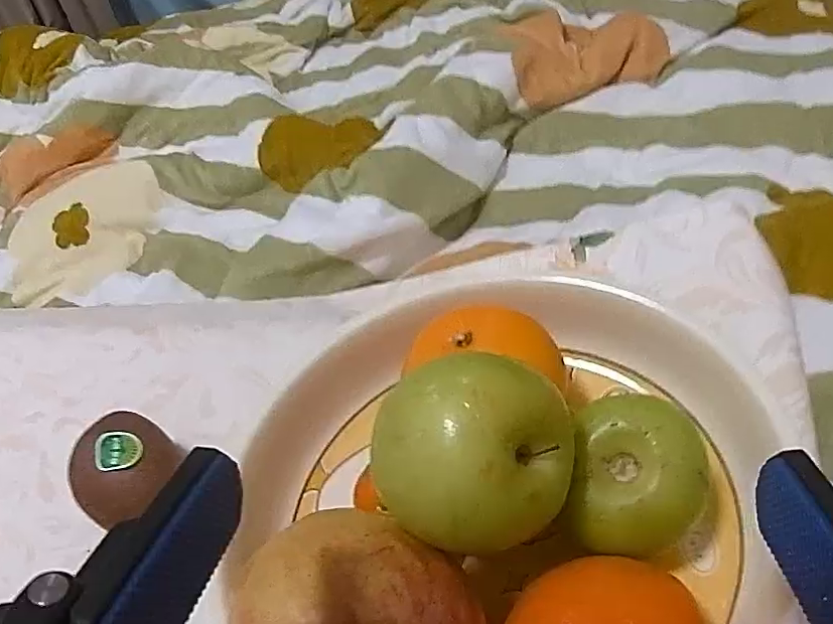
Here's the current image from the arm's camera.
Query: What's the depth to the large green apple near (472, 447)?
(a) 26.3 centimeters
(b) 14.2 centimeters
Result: (b) 14.2 centimeters
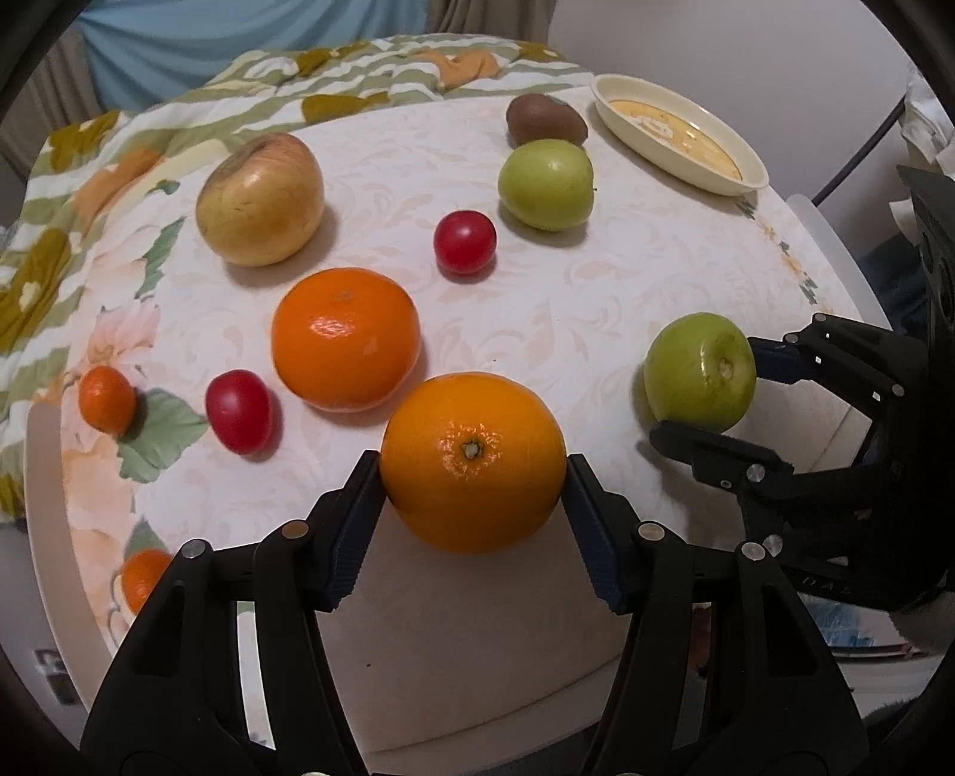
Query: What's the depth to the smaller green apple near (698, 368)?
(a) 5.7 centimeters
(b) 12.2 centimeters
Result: (b) 12.2 centimeters
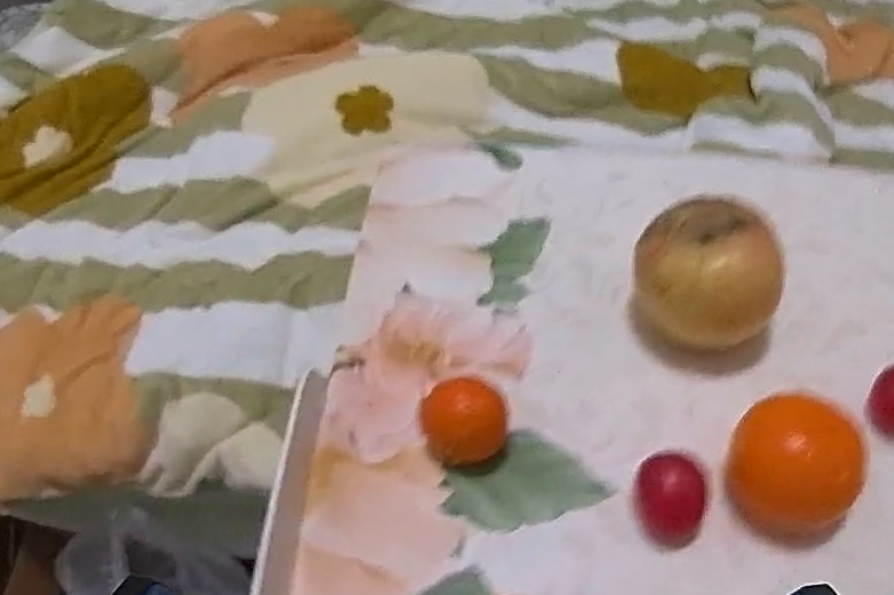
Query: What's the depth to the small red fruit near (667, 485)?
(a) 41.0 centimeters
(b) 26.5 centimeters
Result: (b) 26.5 centimeters
